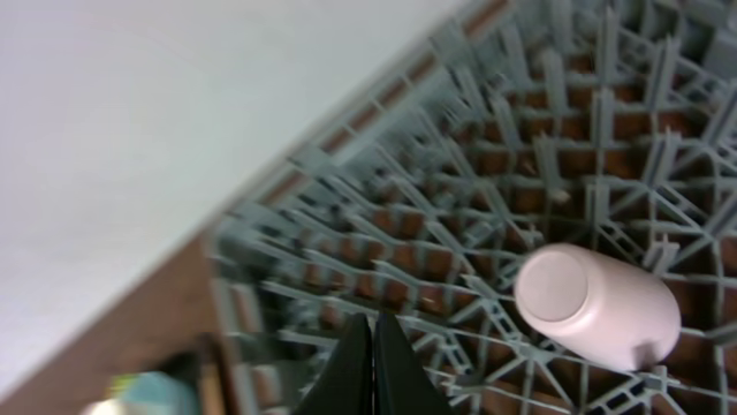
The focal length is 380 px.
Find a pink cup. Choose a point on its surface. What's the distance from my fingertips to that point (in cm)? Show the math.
Where the fingertips would meet: at (364, 343), depth ≈ 9.5 cm
Pink cup: at (594, 303), depth ≈ 21.2 cm
Ahead = object depth - fingertip depth = 21.2 - 9.5 = 11.7 cm
Right of the fingertips ≈ 13.2 cm
Down from the fingertips ≈ 2.1 cm
Distance = √(ahead² + right² + down²) = √(11.7² + 13.2² + 2.1²) = 17.8 cm
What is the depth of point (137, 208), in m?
0.525
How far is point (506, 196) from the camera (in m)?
0.357
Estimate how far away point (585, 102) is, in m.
0.358
